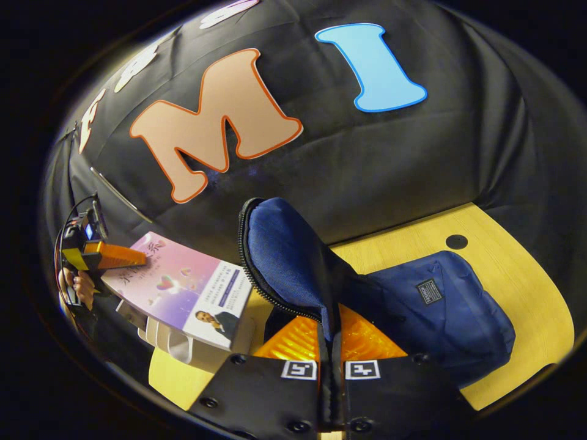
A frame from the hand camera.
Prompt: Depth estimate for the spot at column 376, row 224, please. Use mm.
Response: Around 482 mm

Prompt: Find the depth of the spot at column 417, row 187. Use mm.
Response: Around 398 mm

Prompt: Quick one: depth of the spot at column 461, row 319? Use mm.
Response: Around 171 mm

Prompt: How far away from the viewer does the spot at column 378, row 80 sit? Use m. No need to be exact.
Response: Around 0.27 m

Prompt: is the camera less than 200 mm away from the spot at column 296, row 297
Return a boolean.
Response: True

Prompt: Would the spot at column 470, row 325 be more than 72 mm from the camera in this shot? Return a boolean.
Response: True

